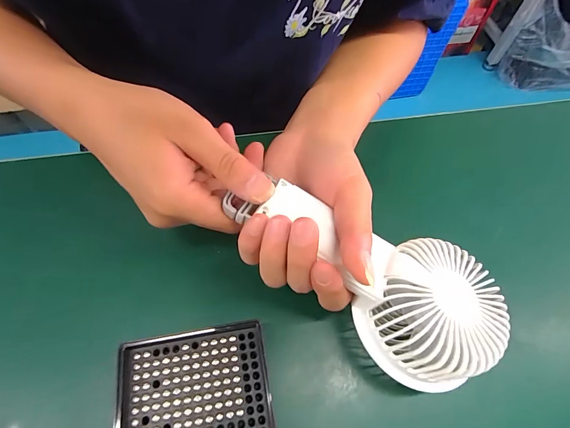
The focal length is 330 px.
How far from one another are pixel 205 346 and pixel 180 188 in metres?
0.104

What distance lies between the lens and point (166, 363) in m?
0.211

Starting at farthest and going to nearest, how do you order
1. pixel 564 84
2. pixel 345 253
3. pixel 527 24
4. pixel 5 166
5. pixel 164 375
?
pixel 564 84 → pixel 527 24 → pixel 5 166 → pixel 164 375 → pixel 345 253

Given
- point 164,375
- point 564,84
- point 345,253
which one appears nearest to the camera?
point 345,253

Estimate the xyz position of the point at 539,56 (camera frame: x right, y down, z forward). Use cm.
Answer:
(95.0, -58.8, 124.7)

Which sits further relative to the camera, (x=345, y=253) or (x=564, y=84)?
(x=564, y=84)

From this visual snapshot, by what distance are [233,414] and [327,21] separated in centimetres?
26.3

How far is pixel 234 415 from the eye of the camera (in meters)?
0.199

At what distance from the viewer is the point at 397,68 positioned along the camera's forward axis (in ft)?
1.054

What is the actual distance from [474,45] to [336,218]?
170.4 centimetres

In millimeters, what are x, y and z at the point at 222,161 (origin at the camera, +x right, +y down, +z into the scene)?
(-37, -31, 197)

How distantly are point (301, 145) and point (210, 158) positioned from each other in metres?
0.068

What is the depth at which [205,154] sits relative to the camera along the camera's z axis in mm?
197

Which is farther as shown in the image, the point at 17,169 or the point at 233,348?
the point at 17,169

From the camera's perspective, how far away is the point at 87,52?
0.267 meters

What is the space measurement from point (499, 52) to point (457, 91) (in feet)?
0.711

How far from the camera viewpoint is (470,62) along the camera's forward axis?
1.522 m

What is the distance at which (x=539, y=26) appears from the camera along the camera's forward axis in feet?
3.916

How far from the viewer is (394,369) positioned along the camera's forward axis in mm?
194

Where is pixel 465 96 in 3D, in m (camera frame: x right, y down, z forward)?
(0.824, -0.536, 1.523)

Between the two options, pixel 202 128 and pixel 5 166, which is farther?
pixel 5 166

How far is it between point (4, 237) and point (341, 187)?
10.70 inches

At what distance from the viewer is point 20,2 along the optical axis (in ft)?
0.764
